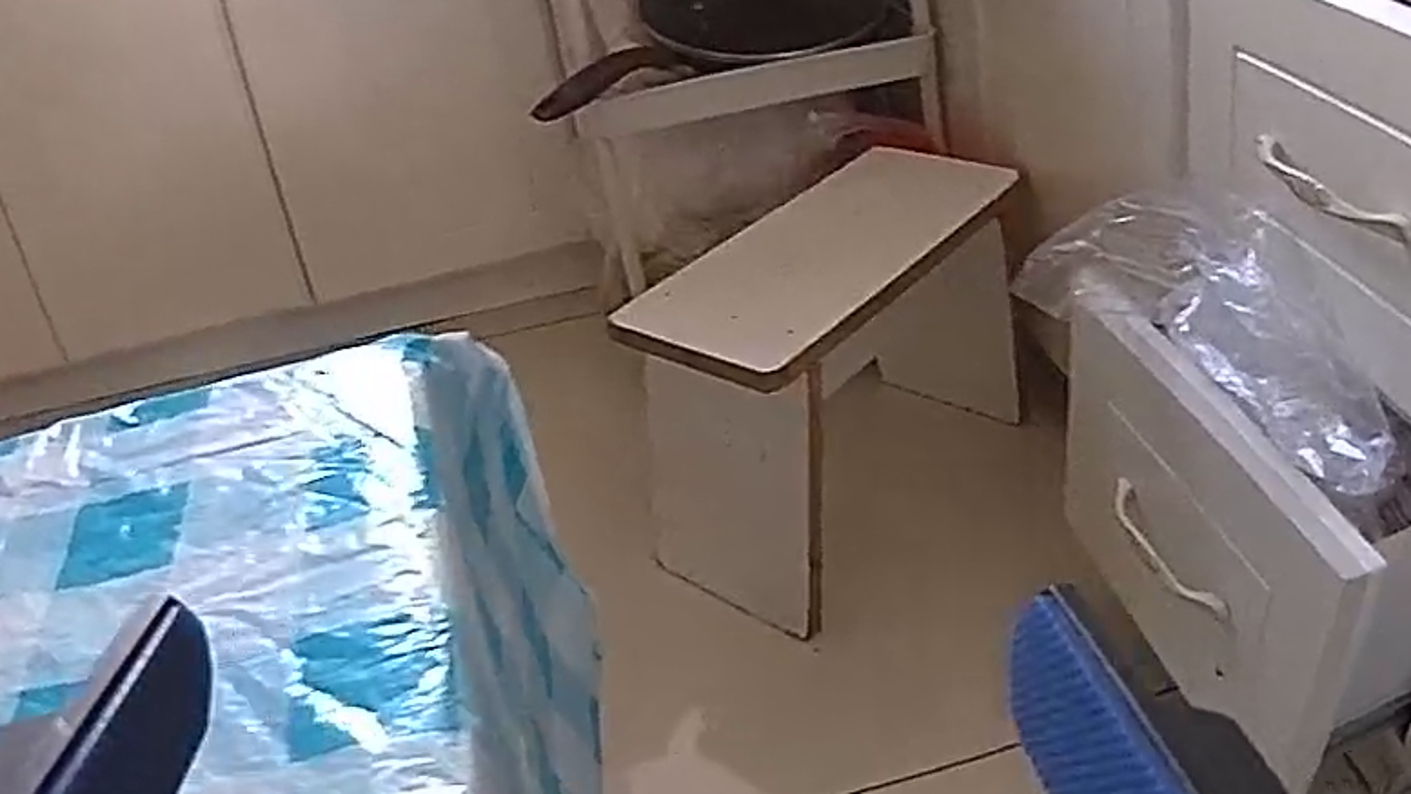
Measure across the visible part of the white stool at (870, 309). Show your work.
True size ~ 44.8 cm
Edge pixels: (654, 537), (1003, 169)
Apparent size = sqrt((1003 - 654)**2 + (537 - 169)**2) = 507 px
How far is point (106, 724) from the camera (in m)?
0.09
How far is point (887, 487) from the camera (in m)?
1.01
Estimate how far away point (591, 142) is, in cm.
111.9
